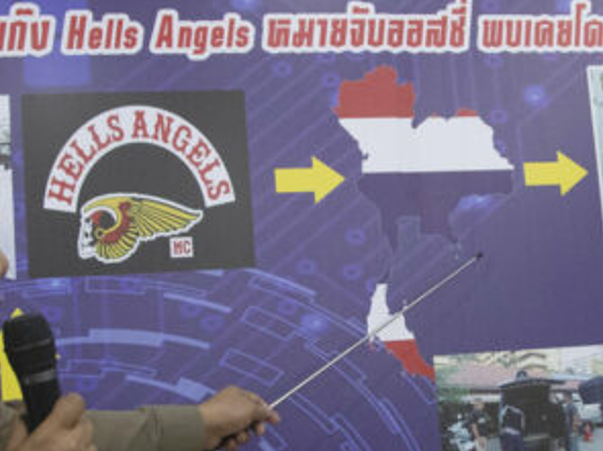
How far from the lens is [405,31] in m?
2.22

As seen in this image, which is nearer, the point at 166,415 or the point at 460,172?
the point at 166,415

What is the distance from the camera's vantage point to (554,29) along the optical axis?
7.47 ft

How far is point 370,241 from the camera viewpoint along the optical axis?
2151 mm

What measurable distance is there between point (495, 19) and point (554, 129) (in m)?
0.28

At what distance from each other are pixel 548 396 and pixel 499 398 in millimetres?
110

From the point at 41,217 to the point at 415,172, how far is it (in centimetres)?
76

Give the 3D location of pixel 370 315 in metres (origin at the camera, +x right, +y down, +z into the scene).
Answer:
(0.15, 0.19, 2.13)

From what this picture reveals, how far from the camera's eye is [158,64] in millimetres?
2147

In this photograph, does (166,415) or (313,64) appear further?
(313,64)

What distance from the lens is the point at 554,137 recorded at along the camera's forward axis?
224 centimetres

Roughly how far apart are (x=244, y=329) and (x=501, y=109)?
2.41 feet

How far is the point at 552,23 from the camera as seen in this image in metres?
2.28

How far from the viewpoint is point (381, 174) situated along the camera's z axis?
217 cm

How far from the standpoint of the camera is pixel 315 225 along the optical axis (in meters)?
2.15

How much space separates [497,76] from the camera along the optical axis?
7.36ft

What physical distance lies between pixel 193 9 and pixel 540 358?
1.04 metres

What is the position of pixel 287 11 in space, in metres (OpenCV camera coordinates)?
(-0.03, -0.45, 2.19)

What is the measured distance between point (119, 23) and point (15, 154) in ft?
1.11

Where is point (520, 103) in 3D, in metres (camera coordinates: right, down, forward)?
(0.48, -0.27, 2.24)

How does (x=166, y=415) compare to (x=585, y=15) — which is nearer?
(x=166, y=415)
